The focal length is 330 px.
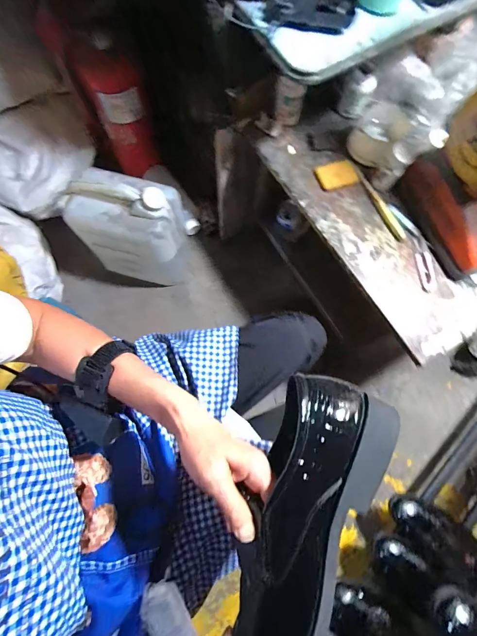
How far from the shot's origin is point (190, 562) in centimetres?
38.9

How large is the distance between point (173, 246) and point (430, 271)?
1.718 ft

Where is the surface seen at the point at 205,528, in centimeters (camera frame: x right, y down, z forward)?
(-3.9, 25.0, 39.2)

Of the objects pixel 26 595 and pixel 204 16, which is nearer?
pixel 26 595

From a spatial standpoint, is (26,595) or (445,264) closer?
(26,595)

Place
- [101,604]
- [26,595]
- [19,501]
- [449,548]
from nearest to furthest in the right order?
[26,595], [19,501], [101,604], [449,548]

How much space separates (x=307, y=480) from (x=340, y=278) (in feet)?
2.155

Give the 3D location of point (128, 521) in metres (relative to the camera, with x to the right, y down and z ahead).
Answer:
(-0.128, 0.239, 0.387)

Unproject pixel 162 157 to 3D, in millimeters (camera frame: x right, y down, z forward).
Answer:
(-212, -453, 929)

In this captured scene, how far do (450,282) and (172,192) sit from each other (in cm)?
57.1

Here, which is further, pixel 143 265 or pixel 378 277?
pixel 143 265

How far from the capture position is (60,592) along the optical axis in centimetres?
24.6

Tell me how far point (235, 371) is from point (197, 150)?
0.723 m

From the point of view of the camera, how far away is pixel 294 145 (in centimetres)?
64.2

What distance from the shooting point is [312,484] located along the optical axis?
0.255 meters

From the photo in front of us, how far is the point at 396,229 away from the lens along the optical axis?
595 millimetres

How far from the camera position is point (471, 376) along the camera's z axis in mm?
918

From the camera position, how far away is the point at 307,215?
604 mm

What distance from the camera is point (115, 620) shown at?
340 mm

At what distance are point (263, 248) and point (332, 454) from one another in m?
0.832

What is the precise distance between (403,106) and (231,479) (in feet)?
2.398

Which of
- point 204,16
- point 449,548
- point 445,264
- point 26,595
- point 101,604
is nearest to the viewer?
point 26,595

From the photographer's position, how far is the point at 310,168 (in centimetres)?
64.5
